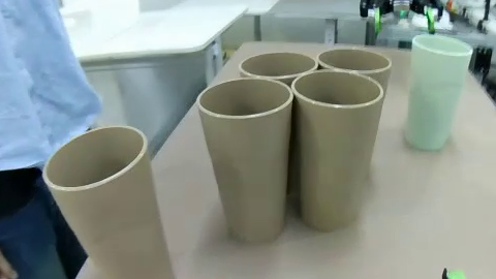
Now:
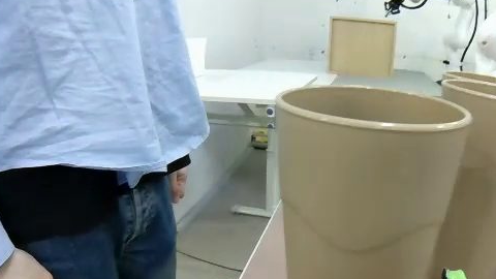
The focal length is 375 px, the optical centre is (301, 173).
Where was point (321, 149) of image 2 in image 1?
[58, 199]
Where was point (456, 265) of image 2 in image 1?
[237, 225]
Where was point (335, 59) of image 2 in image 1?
out of view
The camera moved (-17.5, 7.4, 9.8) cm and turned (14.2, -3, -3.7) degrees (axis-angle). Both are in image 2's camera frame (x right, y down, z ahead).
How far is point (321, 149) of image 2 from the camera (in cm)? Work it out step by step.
Match in image 1: (58, 199)
Lens distortion: too large to triangulate
Estimated depth ≈ 13.3 cm
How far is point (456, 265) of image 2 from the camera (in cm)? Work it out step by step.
Match in image 1: (237, 225)
Lens distortion: too large to triangulate
Estimated depth ≈ 27.0 cm
